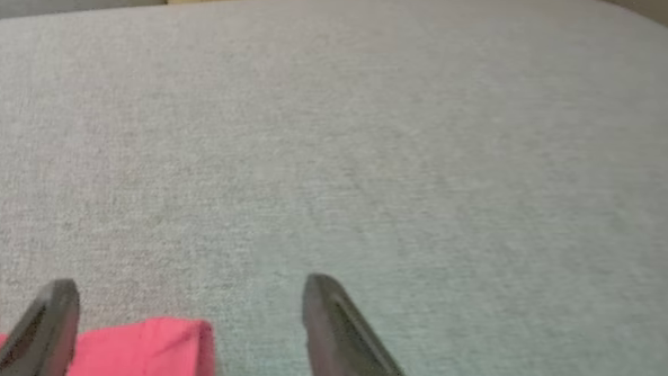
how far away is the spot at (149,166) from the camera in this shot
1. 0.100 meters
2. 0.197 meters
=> 2
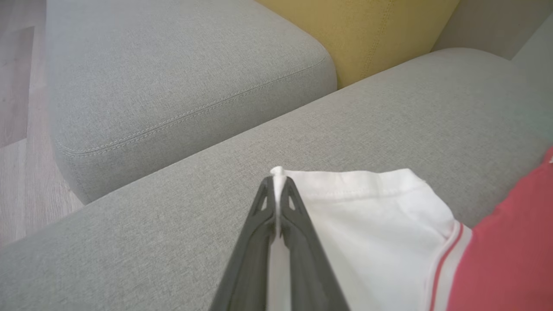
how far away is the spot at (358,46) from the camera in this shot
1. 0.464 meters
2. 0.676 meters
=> 1
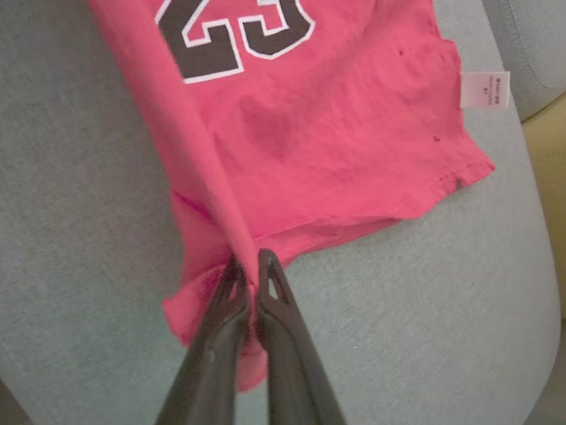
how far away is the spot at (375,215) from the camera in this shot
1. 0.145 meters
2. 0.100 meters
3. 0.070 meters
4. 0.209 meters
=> 4
